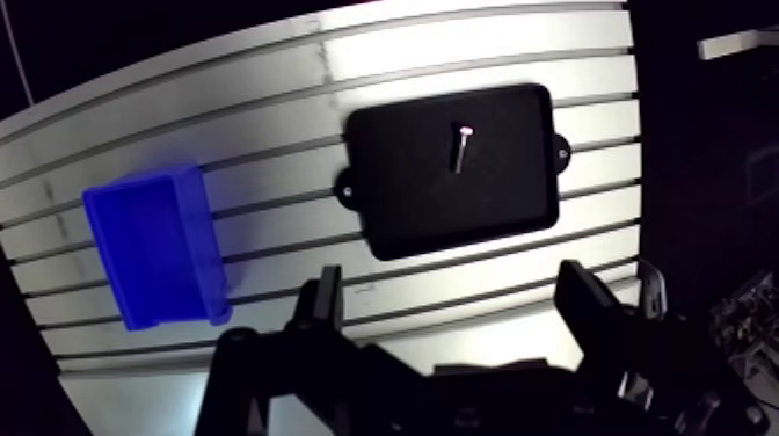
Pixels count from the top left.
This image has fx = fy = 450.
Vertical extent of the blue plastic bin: 7.6 centimetres
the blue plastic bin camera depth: 43.7 centimetres
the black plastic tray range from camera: 42.8 centimetres
